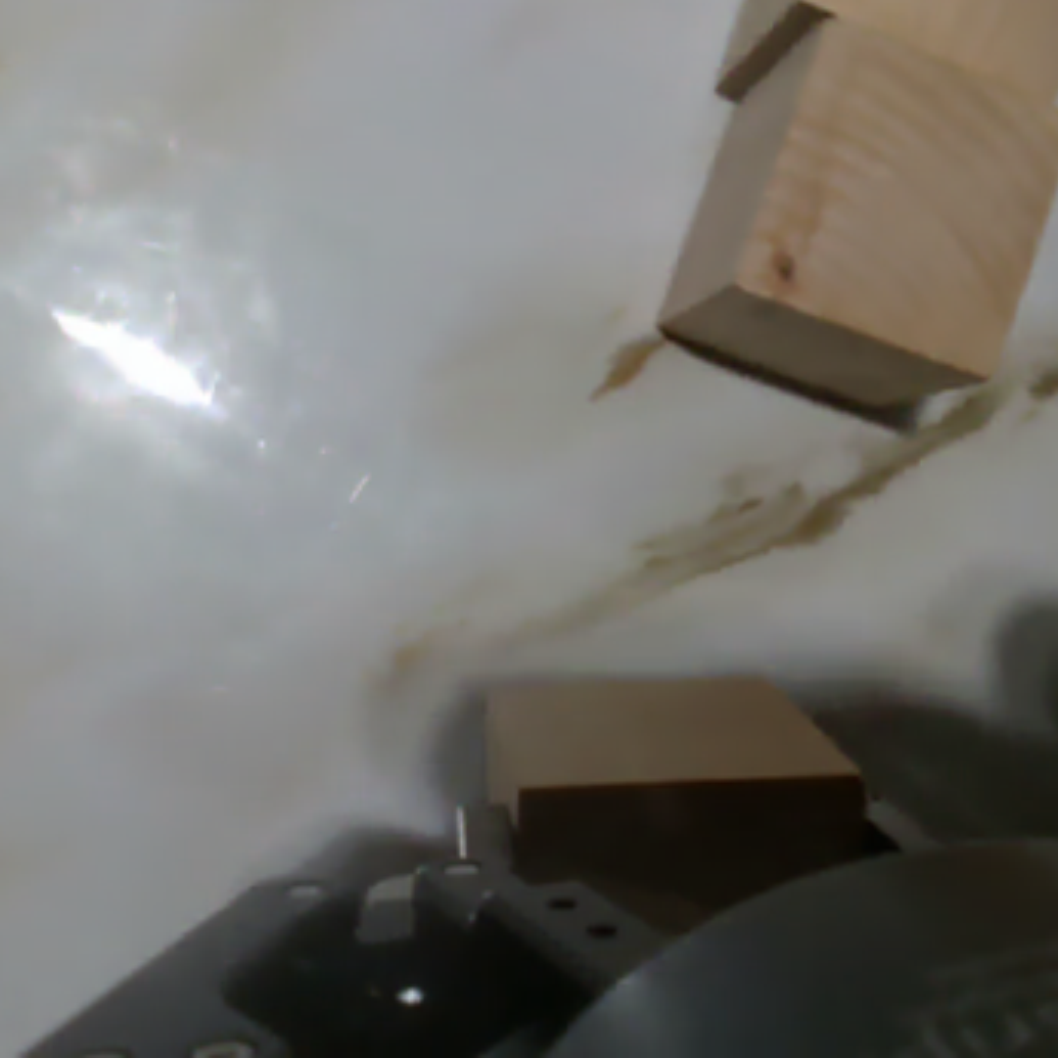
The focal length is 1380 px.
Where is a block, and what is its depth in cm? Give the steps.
Pixel: (866, 231)
Edges: (808, 389), (931, 58)
Size in pixels = √((931 − 808)² + (389 − 58)²) = 353 px
Physical size ≈ 6.5 cm
Depth = focal length × physical size / size in pixels = 1380 × 6.5 / 353 = 25.4 cm
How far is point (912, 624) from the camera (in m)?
0.285
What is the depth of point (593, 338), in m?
0.279
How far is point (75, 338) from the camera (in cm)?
26.7
